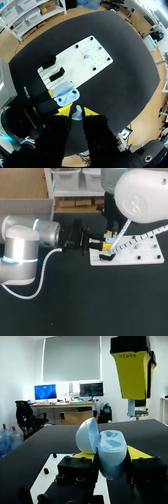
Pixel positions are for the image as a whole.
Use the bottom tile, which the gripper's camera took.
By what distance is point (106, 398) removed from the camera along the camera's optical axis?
2.848 m

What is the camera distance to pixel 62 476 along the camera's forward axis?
2.88 inches

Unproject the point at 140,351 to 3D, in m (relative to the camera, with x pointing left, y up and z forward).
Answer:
(-0.035, 0.043, 0.061)

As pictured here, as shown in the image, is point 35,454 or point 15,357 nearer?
point 35,454

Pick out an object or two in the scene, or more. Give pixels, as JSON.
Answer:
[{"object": "light blue earbud case", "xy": [110, 450]}]

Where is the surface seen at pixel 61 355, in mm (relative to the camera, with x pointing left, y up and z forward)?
(662, 1655, 2804)

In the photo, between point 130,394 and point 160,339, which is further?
point 160,339

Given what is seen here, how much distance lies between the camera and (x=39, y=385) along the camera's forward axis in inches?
111.27

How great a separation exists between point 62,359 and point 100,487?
3.172 meters

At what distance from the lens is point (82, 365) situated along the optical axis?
2.792m

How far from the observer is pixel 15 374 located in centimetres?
223.9

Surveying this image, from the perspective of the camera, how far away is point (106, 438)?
106 millimetres

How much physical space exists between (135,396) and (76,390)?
297.7 centimetres

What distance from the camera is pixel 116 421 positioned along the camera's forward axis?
9.576 ft

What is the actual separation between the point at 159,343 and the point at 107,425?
294.7cm

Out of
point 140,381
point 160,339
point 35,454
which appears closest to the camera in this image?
point 140,381

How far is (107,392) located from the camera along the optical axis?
2814mm

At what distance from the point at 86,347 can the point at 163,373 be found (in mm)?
2094
